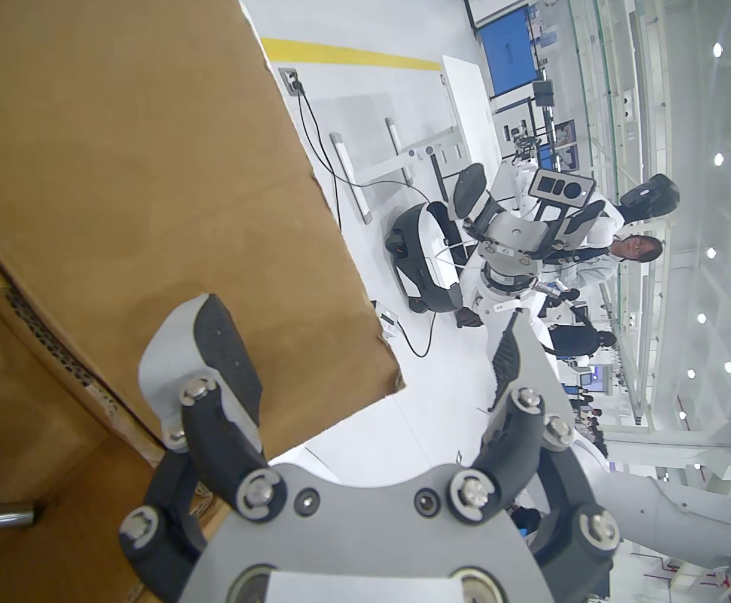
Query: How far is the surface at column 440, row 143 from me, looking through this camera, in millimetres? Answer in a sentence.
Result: From the viewpoint of this photo, the surface at column 440, row 143 is 1286mm away.
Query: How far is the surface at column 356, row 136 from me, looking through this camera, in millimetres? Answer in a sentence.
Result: From the viewpoint of this photo, the surface at column 356, row 136 is 1783mm away.
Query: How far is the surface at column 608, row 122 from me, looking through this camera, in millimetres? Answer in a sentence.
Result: From the viewpoint of this photo, the surface at column 608, row 122 is 5001mm away.
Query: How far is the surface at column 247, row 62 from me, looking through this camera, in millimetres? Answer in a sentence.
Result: From the viewpoint of this photo, the surface at column 247, row 62 is 112mm away.
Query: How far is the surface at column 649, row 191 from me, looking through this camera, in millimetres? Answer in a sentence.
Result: From the viewpoint of this photo, the surface at column 649, row 191 is 1263mm away.
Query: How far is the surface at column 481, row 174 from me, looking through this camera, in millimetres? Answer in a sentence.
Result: From the viewpoint of this photo, the surface at column 481, row 174 is 294mm away.
